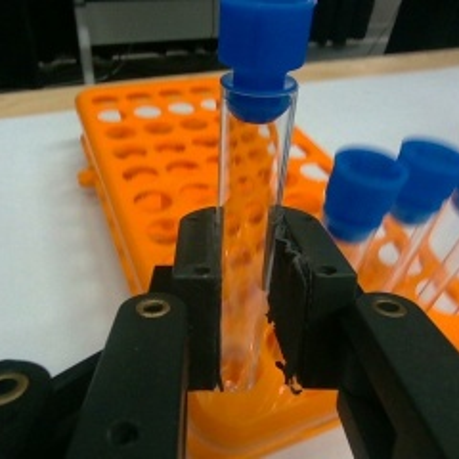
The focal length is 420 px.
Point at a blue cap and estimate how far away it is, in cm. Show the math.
Location: (368, 176)
Opposite edges: (329, 180), (387, 209)
Size in the image = sqrt((387 - 329)**2 + (209 - 180)**2) = 65 px
True size ~ 1.4 cm
Depth = focal length * true size / size in the image = 420 * 1.4 / 65 = 9.0 cm
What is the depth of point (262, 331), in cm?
9.6
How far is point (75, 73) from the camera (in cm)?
195.5
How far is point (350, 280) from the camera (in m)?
0.075
